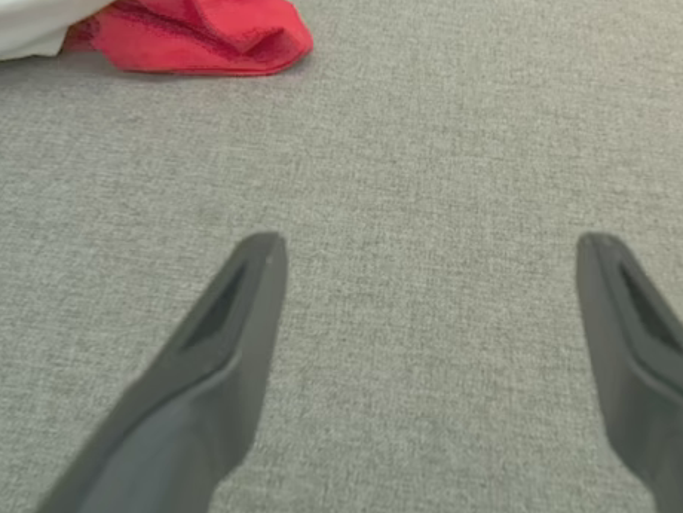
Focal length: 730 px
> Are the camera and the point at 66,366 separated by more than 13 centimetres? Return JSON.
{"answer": true}
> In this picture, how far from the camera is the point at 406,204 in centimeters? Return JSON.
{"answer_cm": 23.1}
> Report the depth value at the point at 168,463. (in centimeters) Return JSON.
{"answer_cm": 7.5}
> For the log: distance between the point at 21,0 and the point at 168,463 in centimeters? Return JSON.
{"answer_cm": 21.0}
